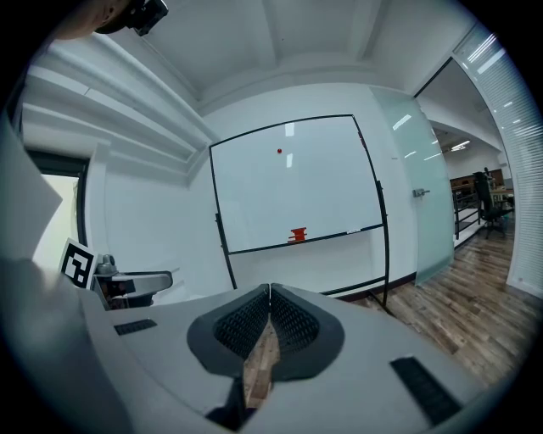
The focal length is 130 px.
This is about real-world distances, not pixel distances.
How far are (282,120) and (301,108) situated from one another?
26.9 cm

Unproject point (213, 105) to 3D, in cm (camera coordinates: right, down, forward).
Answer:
(-76.0, -151.2, 126.9)

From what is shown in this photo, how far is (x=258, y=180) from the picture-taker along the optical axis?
876mm

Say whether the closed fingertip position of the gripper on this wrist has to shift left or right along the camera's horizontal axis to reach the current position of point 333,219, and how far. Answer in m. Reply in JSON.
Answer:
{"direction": "right", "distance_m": 0.430}

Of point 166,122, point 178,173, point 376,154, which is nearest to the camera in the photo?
point 166,122

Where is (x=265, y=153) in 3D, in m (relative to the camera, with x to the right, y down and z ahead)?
(-0.037, -0.476, 0.858)

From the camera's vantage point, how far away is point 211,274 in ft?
4.34

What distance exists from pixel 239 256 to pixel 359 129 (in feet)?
5.07

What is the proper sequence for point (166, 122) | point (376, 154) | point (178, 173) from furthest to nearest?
point (178, 173) → point (376, 154) → point (166, 122)

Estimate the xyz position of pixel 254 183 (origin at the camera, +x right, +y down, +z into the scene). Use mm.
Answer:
(-120, -259, 882)

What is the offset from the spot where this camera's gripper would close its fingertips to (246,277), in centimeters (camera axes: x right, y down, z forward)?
(-25.0, 54.8, 115.4)

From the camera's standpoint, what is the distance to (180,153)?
48.68 inches

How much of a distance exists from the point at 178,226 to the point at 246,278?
885 mm

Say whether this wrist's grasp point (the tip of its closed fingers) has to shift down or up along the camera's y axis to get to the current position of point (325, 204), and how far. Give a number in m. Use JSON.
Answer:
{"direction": "up", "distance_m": 0.156}

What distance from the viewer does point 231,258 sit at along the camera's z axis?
1274 mm

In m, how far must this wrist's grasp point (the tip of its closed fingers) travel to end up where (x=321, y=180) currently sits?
0.85

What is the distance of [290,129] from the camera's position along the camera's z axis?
2.701ft

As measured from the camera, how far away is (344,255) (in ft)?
3.62

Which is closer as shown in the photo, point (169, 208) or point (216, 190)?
point (216, 190)

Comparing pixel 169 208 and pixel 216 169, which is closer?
pixel 216 169

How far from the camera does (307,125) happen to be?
804mm

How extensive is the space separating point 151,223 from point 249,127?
52.12 inches

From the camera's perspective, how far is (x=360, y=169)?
0.77 metres

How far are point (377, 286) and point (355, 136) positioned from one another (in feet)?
4.83

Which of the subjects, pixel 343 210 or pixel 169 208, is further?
pixel 169 208

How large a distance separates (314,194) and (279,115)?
99.3 cm

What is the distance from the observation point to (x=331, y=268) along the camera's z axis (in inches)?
44.36
